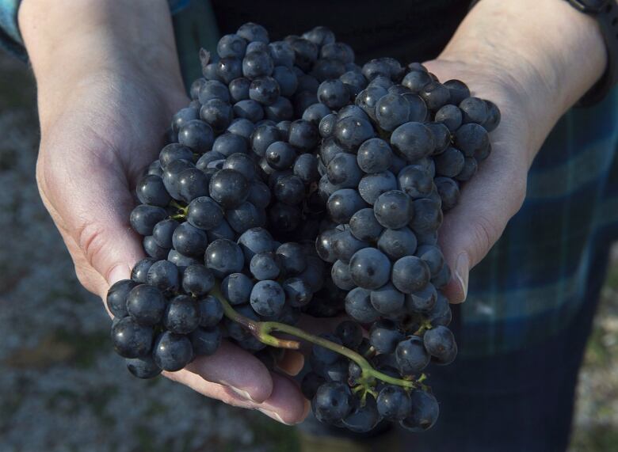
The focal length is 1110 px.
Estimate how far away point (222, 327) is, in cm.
47.3
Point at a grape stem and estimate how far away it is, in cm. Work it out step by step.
Pixel: (300, 333)
Opposite edges: (210, 294), (417, 387)
Size in pixels = sqrt((417 - 210)**2 + (387 - 294)**2) = 227 px
True size ~ 9.4 cm
Distance = focal length * true size / size in pixels = 1110 * 9.4 / 227 = 46.0 cm
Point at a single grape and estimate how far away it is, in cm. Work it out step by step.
Pixel: (397, 243)
Opposite edges: (378, 244), (416, 241)
Size in pixels = sqrt((416 - 378)**2 + (244 - 241)**2) = 38 px
True size ~ 1.5 cm
Distance = focal length * true size / size in pixels = 1110 * 1.5 / 38 = 43.8 cm
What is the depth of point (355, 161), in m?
0.46
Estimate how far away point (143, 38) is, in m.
0.60
